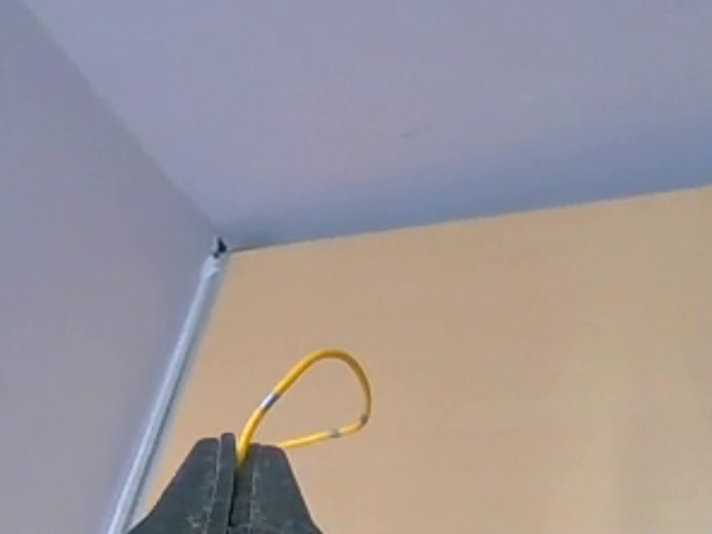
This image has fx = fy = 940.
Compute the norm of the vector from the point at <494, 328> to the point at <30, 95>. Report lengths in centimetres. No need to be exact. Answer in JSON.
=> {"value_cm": 43}
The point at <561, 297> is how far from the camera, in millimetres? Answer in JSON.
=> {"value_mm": 758}
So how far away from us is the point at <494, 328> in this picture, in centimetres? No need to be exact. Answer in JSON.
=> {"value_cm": 77}
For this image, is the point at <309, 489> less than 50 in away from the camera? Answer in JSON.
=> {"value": true}
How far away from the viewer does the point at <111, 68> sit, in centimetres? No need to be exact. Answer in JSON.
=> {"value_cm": 84}
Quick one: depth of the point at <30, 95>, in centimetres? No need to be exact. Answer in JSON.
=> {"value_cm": 78}
